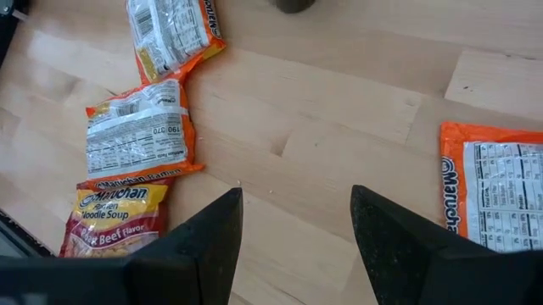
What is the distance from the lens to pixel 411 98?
0.239 meters

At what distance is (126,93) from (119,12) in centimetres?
14.9

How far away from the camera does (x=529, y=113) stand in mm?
208

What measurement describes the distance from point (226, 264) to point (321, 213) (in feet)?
0.607

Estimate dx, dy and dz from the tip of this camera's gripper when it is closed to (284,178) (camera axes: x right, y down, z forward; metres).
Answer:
(0.001, 0.008, 0.161)

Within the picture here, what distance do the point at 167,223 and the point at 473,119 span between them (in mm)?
310

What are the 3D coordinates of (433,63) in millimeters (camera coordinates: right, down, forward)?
(138, -76, 236)

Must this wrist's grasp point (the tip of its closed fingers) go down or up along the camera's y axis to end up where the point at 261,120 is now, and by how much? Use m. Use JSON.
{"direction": "up", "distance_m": 0.050}

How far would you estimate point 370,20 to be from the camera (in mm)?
261

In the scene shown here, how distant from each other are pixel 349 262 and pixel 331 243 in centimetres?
2.2

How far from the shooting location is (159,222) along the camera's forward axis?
0.957 feet

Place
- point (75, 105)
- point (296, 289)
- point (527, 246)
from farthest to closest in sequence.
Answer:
point (75, 105) → point (296, 289) → point (527, 246)

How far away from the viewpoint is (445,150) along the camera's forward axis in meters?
0.222

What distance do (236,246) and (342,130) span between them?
19.0cm

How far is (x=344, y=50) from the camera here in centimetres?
26.6

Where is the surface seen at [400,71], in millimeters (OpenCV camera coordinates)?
(113, -71, 245)

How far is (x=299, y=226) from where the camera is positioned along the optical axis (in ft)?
0.850

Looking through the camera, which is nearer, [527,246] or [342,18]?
[527,246]

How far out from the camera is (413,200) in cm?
22.8

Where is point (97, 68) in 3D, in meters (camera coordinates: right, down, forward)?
(-0.247, -0.117, 0.388)

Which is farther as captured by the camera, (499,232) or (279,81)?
(279,81)

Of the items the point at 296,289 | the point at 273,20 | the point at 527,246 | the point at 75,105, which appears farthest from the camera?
the point at 75,105

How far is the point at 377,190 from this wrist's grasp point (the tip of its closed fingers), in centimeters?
15.4

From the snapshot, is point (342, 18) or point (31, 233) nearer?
point (342, 18)

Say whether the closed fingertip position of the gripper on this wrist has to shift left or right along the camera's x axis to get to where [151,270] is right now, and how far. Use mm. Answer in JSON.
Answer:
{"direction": "left", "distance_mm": 28}

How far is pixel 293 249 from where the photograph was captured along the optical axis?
0.259 m

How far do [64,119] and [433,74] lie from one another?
0.471 m
